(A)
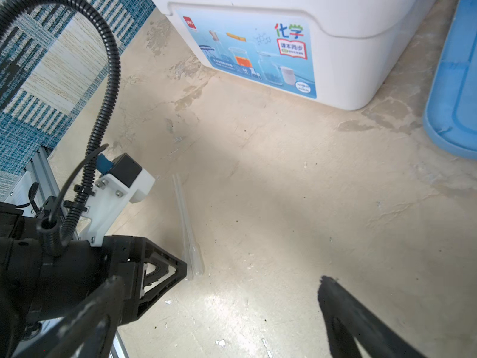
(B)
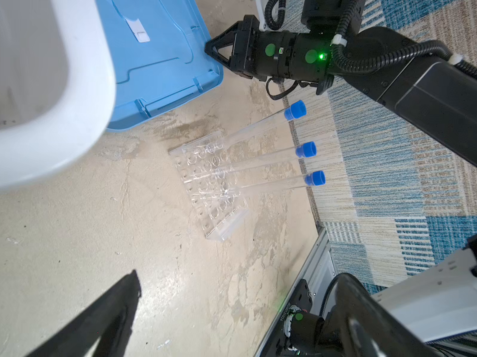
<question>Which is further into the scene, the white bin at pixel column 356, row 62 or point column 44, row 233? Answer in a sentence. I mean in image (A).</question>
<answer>Given the white bin at pixel column 356, row 62 and point column 44, row 233, the farther one from the lens is the white bin at pixel column 356, row 62.</answer>
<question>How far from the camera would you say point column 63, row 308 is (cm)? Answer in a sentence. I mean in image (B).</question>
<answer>From the lens, point column 63, row 308 is about 17.8 centimetres away.</answer>
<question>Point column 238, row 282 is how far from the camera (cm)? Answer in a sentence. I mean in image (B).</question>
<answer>Relative to the camera, point column 238, row 282 sits at a depth of 33.9 centimetres.</answer>
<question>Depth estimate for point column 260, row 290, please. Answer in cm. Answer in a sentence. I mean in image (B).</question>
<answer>Measured from the camera, point column 260, row 290 is 37.9 centimetres away.</answer>
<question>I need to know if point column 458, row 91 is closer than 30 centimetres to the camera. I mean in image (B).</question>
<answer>yes</answer>
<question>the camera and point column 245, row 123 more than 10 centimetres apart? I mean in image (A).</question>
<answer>yes</answer>
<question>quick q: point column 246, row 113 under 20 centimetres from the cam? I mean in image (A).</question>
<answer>no</answer>
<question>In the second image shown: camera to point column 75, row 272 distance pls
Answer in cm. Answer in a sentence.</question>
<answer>Looking through the camera, point column 75, row 272 is about 18.7 centimetres away.</answer>
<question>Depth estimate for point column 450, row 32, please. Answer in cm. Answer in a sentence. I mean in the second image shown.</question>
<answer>From the lens, point column 450, row 32 is about 36.8 centimetres away.</answer>
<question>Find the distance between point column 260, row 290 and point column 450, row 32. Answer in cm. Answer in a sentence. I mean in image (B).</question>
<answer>In the real scene, point column 260, row 290 and point column 450, row 32 are separated by 57.2 centimetres, point to point.</answer>
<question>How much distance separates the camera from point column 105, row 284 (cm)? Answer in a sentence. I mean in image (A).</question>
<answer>Point column 105, row 284 is at a depth of 8.1 centimetres.</answer>
